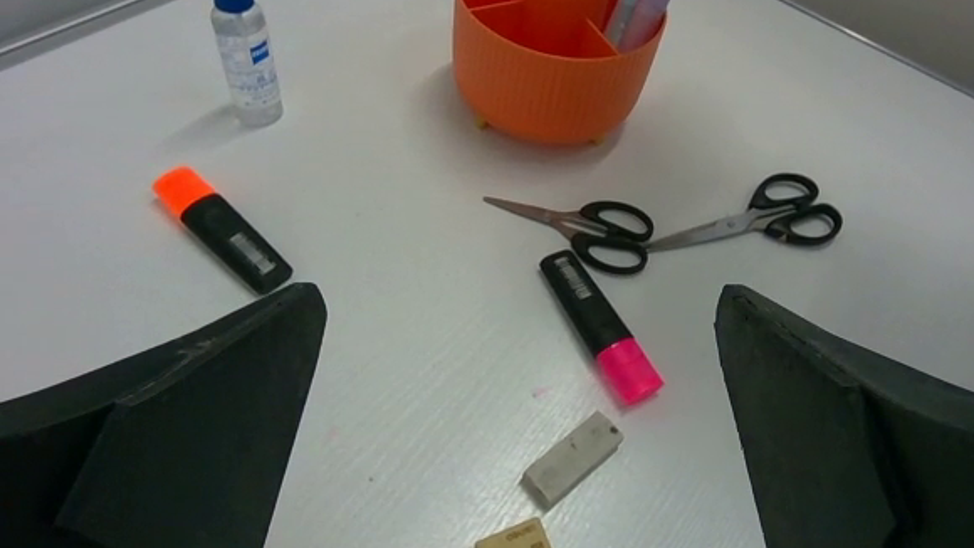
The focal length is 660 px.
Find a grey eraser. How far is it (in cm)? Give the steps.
Location: (595, 439)
Endpoints: (532, 494), (612, 424)
Size in the image = √((612 - 532)² + (494 - 424)²) = 106 px
Real size ≈ 5.5 cm
Depth = focal length × real size / size in the image = 660 × 5.5 / 106 = 34.2 cm
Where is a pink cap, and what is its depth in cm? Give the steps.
Location: (625, 363)
Endpoints: (612, 346), (646, 398)
Size in the image = √((646 - 612)² + (398 - 346)²) = 62 px
Real size ≈ 3.4 cm
Depth = focal length × real size / size in the image = 660 × 3.4 / 62 = 36.2 cm
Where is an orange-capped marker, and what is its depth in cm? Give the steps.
Location: (192, 200)
Endpoints: (205, 246), (237, 214)
Size in the image = √((237 - 205)² + (246 - 214)²) = 45 px
Real size ≈ 2.6 cm
Depth = focal length × real size / size in the image = 660 × 2.6 / 45 = 38.1 cm
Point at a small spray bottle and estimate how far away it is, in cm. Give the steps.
Location: (240, 27)
Endpoints: (217, 37), (266, 25)
Size in the image = √((266 - 217)² + (37 - 25)²) = 50 px
Real size ≈ 3.0 cm
Depth = focal length × real size / size in the image = 660 × 3.0 / 50 = 39.6 cm
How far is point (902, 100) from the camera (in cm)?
60.2
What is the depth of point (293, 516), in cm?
30.7
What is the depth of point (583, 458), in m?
0.336
